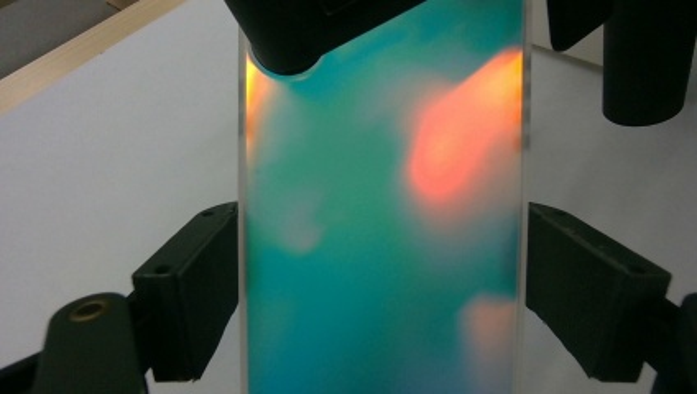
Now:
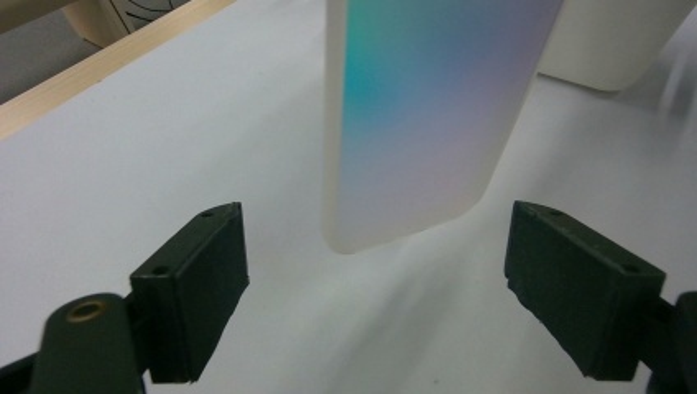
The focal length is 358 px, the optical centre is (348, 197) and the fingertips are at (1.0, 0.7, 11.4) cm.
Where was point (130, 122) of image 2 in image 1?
[129, 97]
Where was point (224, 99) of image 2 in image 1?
[224, 75]
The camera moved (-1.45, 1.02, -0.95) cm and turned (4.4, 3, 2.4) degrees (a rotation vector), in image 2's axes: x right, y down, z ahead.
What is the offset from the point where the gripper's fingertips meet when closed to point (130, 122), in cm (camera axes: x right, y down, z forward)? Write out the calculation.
Match in image 1: (129, 97)
Lens distortion: small
Corrected for the turn = (129, 97) rotated by (-4.4, -3, -2.4) degrees = (103, 133)
Shift in x = 103 - 130 = -27 px
Pixels from centre = 103 - 348 = -245 px
Depth = (focal length * move right - pixels from centre * move ahead) / shift = (358 * (-1.45) - (-245) * (-0.95)) / (-27) = (-519.1 - 232.75) / (-27) = -751.85 / (-27) = 27.8 cm
Right of the camera: about -17.1 cm
Down from the camera: about -5.9 cm
Offset = (right, down, depth) - fingertips = (-17.1, -5.9, 27.8) - (1.0, 0.7, 11.4) = (-18.1, -6.6, 16.4) cm
Would closing now pinch that exact spot? no
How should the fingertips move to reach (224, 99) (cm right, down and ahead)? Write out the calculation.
Match in image 1: (224, 75)
Lens distortion: small
Corrected for the turn = (224, 75) rotated by (-4.4, -3, -2.4) degrees = (201, 108)
Shift in x = 201 - 224 = -23 px
Pixels from centre = 201 - 348 = -147 px
Depth = (focal length * move right - pixels from centre * move ahead) / shift = (358 * (-1.45) - (-147) * (-0.95)) / (-23) = (-519.1 - 139.65) / (-23) = -658.75 / (-23) = 28.6 cm
Right of the camera = (x - centre x) * depth / focal length = (224 - 348) * 28.6 / 358 = -9.9 cm
Down from the camera = (y - centre y) * depth / focal length = (99 - 197) * 28.6 / 358 = -7.8 cm
Offset = (right, down, depth) - fingertips = (-9.9, -7.8, 28.6) - (1.0, 0.7, 11.4) = (-10.9, -8.5, 17.2) cm
Would closing now pinch that exact spot? no
